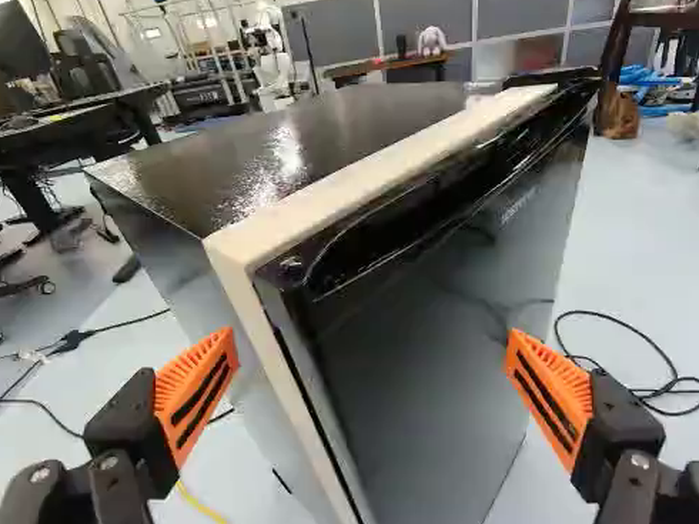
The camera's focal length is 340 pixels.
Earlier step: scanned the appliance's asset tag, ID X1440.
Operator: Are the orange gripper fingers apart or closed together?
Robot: Apart, gripper open
Operator: How much larger is the depth of the point at (587,46) than that of the point at (665,127)? No need to be exact.
Robot: The point at (587,46) sits 71 cm further back.
Operator: Depth of the spot at (444,383) from the viewer? No need to be exact.
Robot: I'd say 31 cm.
Operator: Distance of the point at (665,127) relative to the spot at (444,383)? No need to be exact.
Robot: It's about 328 cm.
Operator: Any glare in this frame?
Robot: Yes, there's a bright reflection on the glossy black top of the appliance.
Operator: Say which is more distant from the camera: the point at (276,303) or the point at (348,386).
Robot: Looks like the point at (348,386).
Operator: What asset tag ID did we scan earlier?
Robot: X1440
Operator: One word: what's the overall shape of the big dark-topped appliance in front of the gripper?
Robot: Boxy
